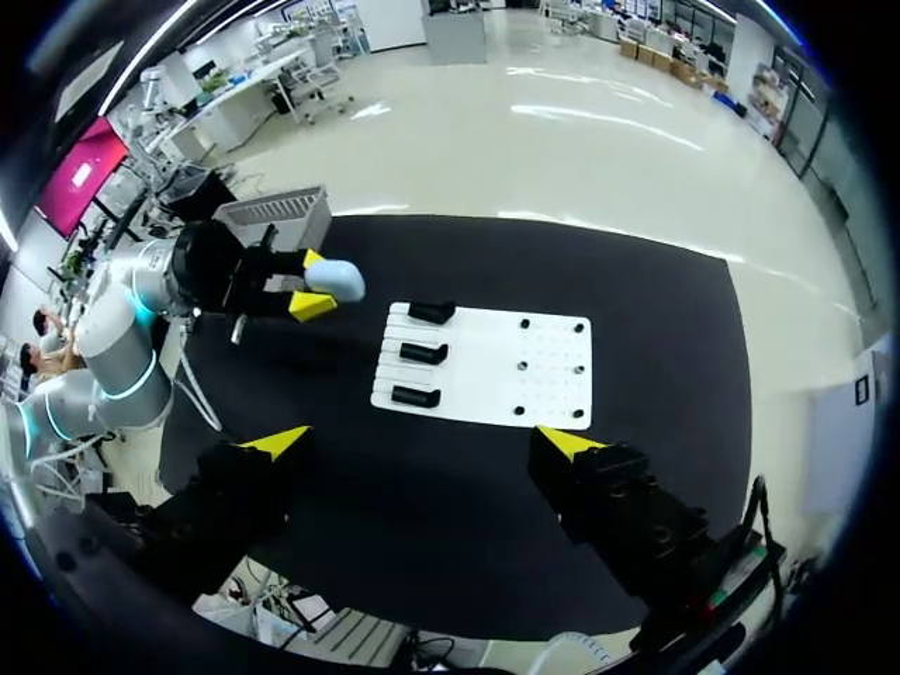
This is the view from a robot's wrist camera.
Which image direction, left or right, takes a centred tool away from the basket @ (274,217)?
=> right
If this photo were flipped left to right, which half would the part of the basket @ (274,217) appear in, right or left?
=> right
